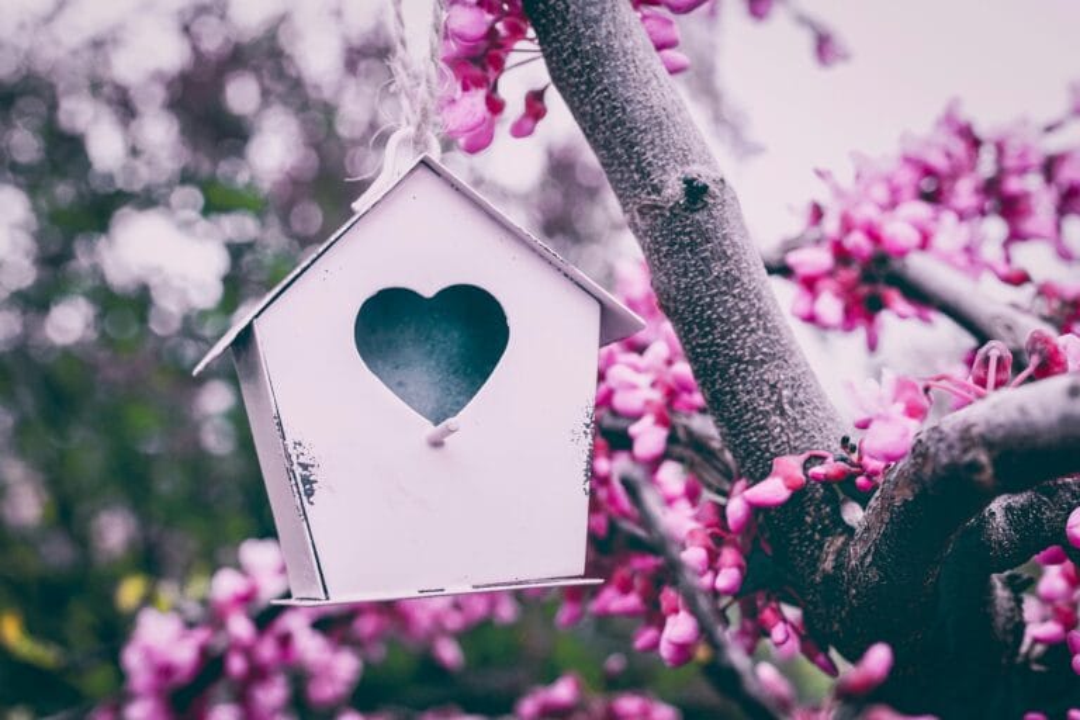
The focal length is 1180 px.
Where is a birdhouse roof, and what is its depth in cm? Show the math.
Position in the image: (605, 298)
Opposite edges: (234, 324), (643, 324)
Apparent size = 643 − 234 = 409 px
Physical size ≈ 9.6 cm
Depth = focal length × physical size ÷ apparent size = 1180 × 9.6 ÷ 409 = 27.7 cm
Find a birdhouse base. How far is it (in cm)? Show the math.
Position in the image: (436, 592)
Opposite edges: (273, 603), (602, 578)
Apparent size = √((602 − 273)² + (603 − 578)²) = 330 px
Physical size ≈ 7.2 cm
Depth = focal length × physical size ÷ apparent size = 1180 × 7.2 ÷ 330 = 25.7 cm
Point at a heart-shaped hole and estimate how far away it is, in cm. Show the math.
Position in the image: (432, 345)
Opposite edges: (356, 339), (504, 350)
Apparent size = √((504 − 356)² + (350 − 339)²) = 148 px
Physical size ≈ 3.7 cm
Depth = focal length × physical size ÷ apparent size = 1180 × 3.7 ÷ 148 = 29.5 cm
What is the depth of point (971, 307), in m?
0.35
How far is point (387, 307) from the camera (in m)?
0.29
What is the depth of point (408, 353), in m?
0.29
